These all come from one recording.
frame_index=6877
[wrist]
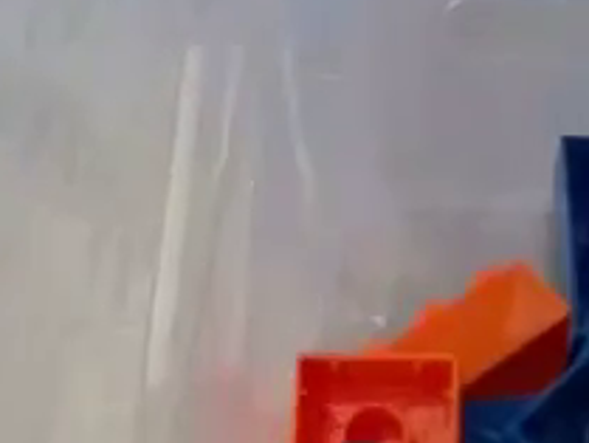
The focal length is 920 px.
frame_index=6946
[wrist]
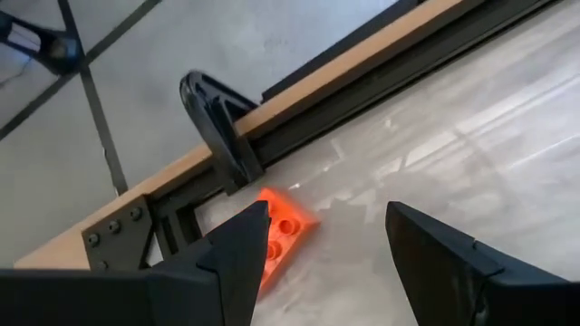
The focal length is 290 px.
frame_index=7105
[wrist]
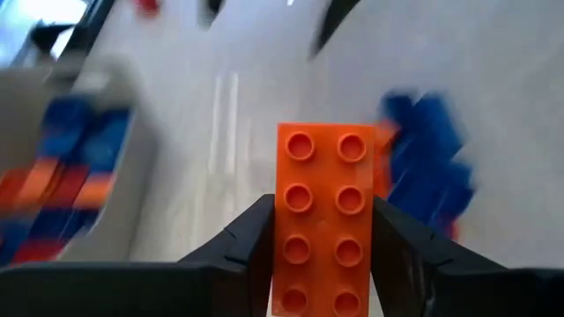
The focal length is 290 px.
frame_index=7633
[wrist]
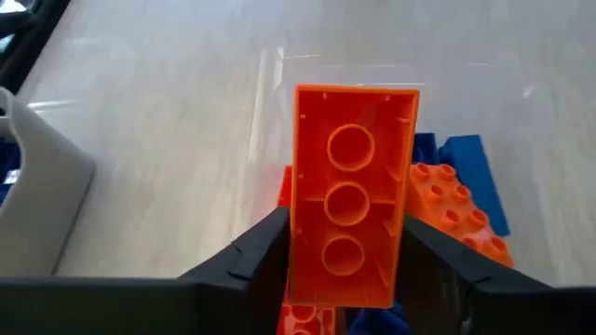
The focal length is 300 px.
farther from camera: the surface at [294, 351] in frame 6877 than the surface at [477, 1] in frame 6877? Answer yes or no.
No
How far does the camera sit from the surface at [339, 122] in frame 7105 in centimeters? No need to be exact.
32 cm
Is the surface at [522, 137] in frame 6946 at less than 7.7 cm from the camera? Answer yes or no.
No
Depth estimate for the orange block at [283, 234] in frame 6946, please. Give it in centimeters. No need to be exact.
15 cm
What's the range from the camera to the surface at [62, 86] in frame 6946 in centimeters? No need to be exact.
154 cm
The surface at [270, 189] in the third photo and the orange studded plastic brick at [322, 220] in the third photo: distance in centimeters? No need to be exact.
19 cm
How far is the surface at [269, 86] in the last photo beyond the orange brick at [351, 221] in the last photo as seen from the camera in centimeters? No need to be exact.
19 cm
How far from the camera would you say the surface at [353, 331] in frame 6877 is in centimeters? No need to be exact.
25 cm
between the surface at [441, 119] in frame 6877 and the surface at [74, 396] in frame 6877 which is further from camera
The surface at [441, 119] in frame 6877
